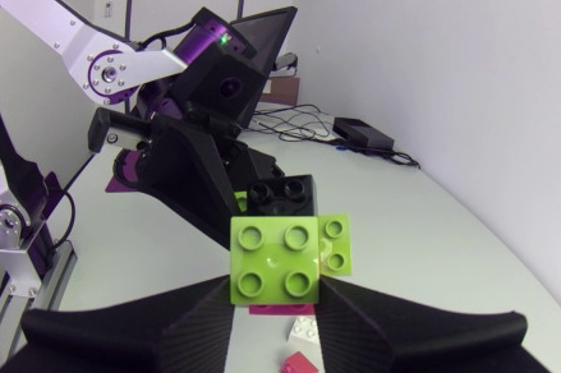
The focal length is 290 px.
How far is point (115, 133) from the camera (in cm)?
14.5
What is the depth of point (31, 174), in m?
0.241
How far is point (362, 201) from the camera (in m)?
0.634
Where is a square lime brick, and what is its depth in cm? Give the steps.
Position in the image: (274, 240)
Opposite edges: (231, 261), (318, 259)
Apparent size = √((318 − 231)² + (261 − 259)²) = 87 px
True size ≈ 3.3 cm
Depth = focal length × true size / apparent size = 290 × 3.3 / 87 = 11.0 cm
